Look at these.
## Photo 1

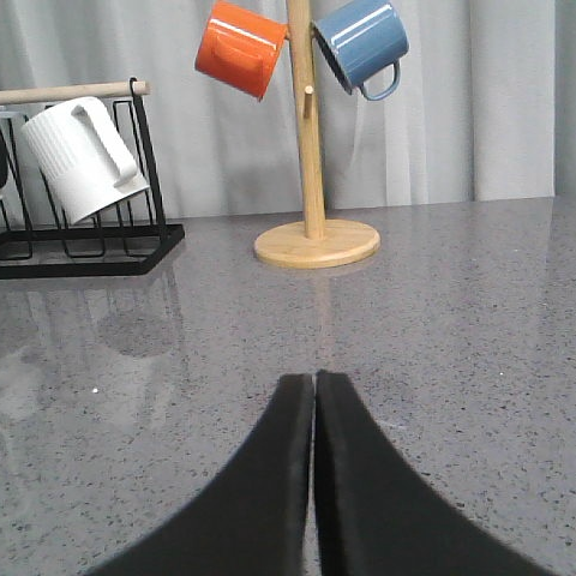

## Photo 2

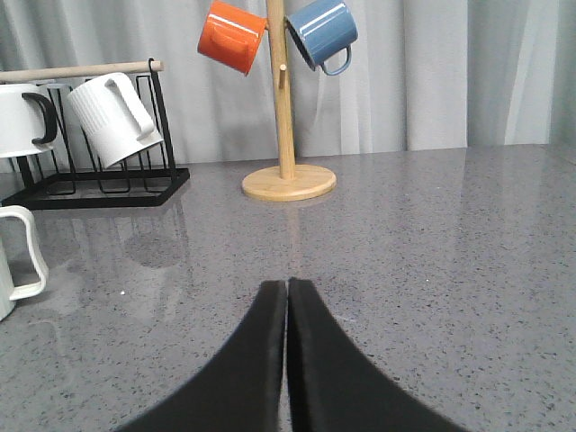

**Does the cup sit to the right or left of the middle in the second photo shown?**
Left

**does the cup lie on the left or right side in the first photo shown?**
Left

